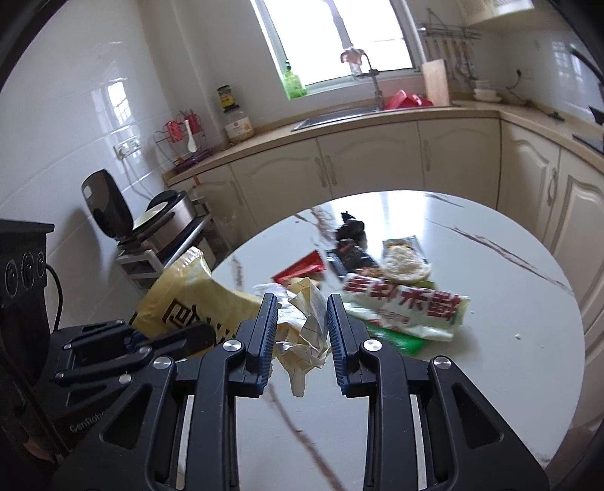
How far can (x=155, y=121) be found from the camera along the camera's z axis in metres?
1.072

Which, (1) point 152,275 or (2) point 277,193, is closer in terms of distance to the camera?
(1) point 152,275

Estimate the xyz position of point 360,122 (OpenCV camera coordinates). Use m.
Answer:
(0.243, -0.481, 0.821)

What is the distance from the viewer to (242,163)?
3.365 feet

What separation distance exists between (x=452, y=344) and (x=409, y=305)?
64mm

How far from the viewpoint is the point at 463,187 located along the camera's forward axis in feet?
2.832

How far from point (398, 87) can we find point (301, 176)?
883mm

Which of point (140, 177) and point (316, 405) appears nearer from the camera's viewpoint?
point (316, 405)

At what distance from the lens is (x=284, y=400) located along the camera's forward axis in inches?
7.39

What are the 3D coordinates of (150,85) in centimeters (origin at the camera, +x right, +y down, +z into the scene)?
(-94.1, -100.2, 99.1)

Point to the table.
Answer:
(510, 302)

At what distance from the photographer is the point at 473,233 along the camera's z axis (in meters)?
0.278

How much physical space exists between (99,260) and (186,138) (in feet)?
2.699

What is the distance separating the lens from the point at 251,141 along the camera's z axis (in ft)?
3.799

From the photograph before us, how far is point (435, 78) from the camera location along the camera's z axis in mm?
799

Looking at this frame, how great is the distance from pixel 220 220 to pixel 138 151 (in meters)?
0.632

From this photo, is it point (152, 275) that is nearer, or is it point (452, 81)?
point (152, 275)

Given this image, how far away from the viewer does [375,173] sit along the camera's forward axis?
934 millimetres
